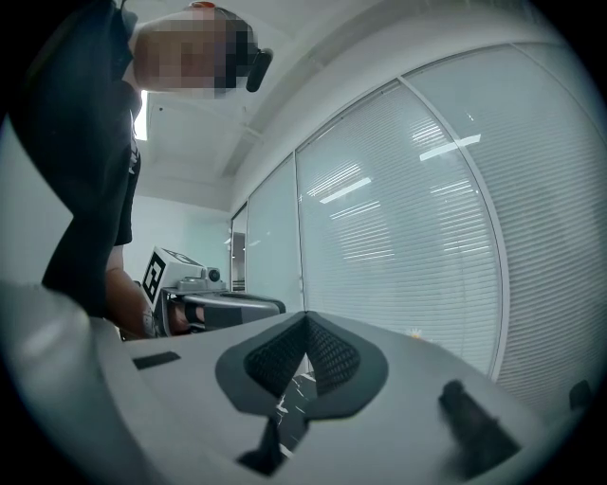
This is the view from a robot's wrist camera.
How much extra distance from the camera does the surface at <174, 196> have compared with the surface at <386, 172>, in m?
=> 1.6 m.
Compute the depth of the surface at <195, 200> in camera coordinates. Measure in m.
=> 2.5 m.
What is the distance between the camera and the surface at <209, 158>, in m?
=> 2.5 m.
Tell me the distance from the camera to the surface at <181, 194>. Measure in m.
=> 2.3 m.
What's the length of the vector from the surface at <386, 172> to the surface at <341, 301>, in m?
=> 0.8 m.
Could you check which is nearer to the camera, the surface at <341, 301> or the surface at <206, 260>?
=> The surface at <341, 301>.
